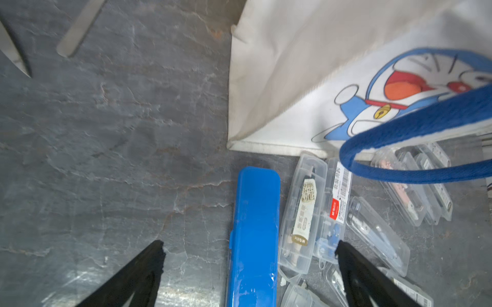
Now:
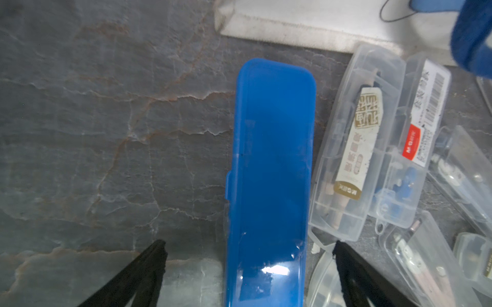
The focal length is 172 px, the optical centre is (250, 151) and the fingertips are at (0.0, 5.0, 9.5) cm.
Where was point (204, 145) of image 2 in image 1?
[216, 213]
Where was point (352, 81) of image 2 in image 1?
[299, 174]
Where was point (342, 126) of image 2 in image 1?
[295, 201]
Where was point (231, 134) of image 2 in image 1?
[232, 206]
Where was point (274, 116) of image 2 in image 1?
[258, 198]
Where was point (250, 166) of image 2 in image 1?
[245, 226]
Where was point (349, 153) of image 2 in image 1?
[299, 217]
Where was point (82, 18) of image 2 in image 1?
[157, 144]
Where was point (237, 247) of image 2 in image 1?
[236, 279]
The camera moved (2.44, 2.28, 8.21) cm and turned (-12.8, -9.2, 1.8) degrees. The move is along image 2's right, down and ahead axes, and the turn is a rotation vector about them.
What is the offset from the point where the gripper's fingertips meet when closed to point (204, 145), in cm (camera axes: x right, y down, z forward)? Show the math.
Match in image 1: (216, 213)
Lens distortion: small
With the camera's turn undone = (216, 213) rotated by (12.8, 9.2, -1.8) degrees = (246, 172)
Shift in x = 246 - 204 = 42 px
Pixels from centre = 246 - 250 = -4 px
Depth = (focal length × move right - pixels from centre × move ahead) / shift = (172 × 2.44 - (-4) × 8.21) / 42 = (419.68 - (-32.84)) / 42 = 452.52 / 42 = 10.8 cm
Right of the camera = (x - centre x) × depth / focal length = (204 - 250) × 10.8 / 172 = -2.9 cm
Down from the camera = (y - centre y) × depth / focal length = (145 - 151) × 10.8 / 172 = -0.4 cm
Offset = (right, down, depth) - fingertips = (-2.9, -0.4, 10.8) - (0.0, 5.0, 9.5) = (-2.9, -5.4, 1.3) cm
If I closed now, would that point be between the fingertips? no
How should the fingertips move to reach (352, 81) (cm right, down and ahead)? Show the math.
Match in image 1: (299, 174)
Lens distortion: small, but non-square pixels can throw off triangulation
Depth ≈ 11.9 cm
Right of the camera ≈ 7.1 cm
Down from the camera ≈ -4.6 cm
Offset = (right, down, depth) - fingertips = (7.1, -4.6, 11.9) - (0.0, 5.0, 9.5) = (7.1, -9.6, 2.4) cm
If I closed now, would that point be between the fingertips? no
